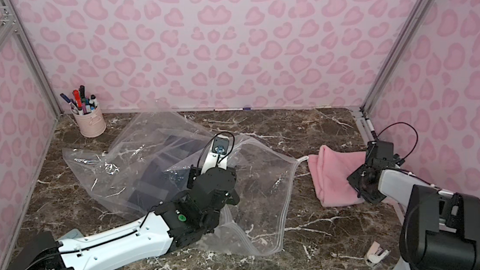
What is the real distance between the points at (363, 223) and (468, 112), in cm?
39.3
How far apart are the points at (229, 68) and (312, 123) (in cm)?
37.2
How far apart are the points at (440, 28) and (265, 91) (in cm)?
54.2
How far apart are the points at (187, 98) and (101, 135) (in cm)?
34.7
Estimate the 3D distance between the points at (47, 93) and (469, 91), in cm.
128.6
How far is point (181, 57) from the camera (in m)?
1.100
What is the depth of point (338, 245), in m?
0.902
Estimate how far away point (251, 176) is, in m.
1.047
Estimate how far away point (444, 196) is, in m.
0.536
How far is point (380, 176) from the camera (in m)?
0.709
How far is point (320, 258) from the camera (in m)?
0.879
